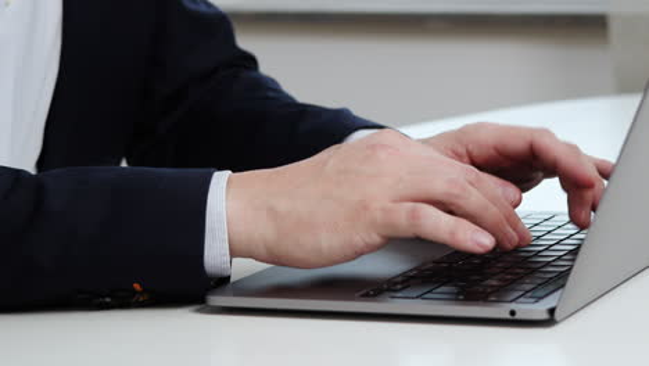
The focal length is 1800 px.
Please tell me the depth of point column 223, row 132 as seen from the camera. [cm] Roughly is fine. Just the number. 157
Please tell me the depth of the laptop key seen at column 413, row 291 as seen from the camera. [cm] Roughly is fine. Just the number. 103
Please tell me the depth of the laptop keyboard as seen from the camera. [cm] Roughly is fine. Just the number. 107
